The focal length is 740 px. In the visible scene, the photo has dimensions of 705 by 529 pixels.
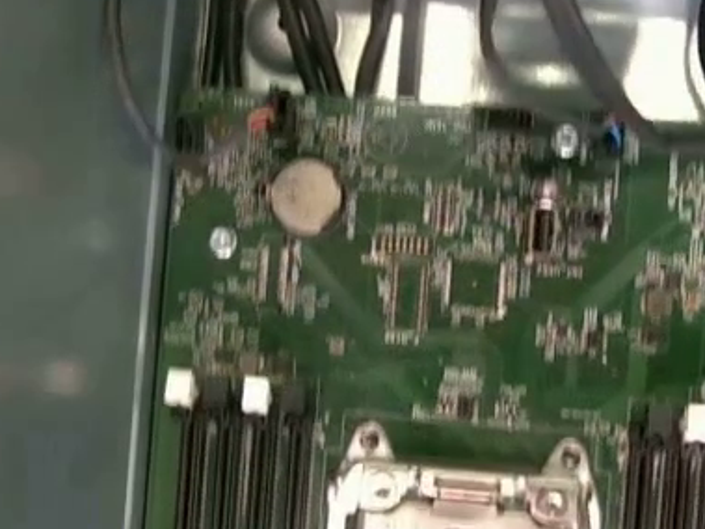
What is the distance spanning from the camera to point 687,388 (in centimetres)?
19.6

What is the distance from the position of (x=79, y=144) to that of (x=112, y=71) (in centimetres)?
2.4

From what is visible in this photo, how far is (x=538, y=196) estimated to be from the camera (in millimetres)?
195

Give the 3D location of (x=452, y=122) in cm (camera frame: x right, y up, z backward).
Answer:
(2.9, 4.0, -20.9)

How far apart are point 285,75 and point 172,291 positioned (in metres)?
0.074

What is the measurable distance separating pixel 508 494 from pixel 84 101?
0.144 metres

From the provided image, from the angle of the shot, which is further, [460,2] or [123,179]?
[460,2]

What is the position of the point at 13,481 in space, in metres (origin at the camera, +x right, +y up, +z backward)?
(-0.068, -0.044, -0.152)

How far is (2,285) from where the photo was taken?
145 mm

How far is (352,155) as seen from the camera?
212 mm

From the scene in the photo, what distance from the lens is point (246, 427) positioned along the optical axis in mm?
208

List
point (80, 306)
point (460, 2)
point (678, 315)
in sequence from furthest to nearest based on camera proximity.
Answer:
point (460, 2) → point (678, 315) → point (80, 306)

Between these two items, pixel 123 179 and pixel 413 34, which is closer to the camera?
pixel 123 179

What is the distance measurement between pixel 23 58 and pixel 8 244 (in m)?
0.036

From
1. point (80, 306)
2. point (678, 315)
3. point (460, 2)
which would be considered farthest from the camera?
point (460, 2)

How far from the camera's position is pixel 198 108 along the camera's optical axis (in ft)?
0.712

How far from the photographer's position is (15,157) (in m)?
0.147

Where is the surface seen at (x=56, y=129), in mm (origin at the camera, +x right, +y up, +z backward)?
(-62, 28, -161)

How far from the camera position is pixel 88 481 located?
184 mm

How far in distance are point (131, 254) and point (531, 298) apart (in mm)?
109

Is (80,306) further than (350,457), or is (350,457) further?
(350,457)

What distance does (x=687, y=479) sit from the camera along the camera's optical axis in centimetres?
19.1

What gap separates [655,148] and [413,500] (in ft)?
0.371
